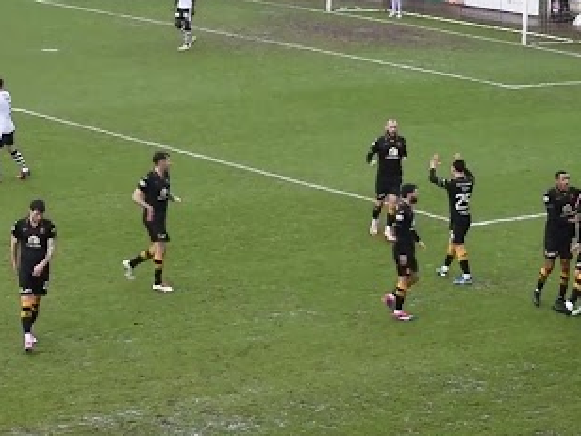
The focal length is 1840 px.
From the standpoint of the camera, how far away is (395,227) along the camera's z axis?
2571cm

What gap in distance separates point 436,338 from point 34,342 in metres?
5.44

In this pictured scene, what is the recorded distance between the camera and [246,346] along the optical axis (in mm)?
24615

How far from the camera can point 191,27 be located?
5160 centimetres

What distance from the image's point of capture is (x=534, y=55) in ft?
165

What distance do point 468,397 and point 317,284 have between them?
17.5 ft

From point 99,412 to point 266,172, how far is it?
13713 millimetres

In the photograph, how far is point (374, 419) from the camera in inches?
866

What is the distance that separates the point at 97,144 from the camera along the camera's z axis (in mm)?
37596

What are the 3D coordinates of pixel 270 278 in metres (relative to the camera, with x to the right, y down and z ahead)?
(-0.30, 0.91, 27.83)

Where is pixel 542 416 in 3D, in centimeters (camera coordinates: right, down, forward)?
(302, 238, 2224)

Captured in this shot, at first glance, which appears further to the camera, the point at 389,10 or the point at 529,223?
the point at 389,10

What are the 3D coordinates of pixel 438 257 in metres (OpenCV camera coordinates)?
(2.36, 0.63, 29.52)

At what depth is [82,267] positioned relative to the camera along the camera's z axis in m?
28.4

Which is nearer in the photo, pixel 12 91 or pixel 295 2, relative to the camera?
pixel 12 91

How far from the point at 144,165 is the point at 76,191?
2609 mm

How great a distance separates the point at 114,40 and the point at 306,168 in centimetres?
1713

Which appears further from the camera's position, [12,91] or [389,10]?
[389,10]

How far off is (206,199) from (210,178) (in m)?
1.70

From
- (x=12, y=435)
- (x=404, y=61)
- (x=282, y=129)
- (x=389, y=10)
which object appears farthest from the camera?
(x=389, y=10)

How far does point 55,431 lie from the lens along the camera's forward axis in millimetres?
21253

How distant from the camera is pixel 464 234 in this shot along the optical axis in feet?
93.3

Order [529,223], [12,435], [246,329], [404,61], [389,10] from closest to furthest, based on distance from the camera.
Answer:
[12,435]
[246,329]
[529,223]
[404,61]
[389,10]
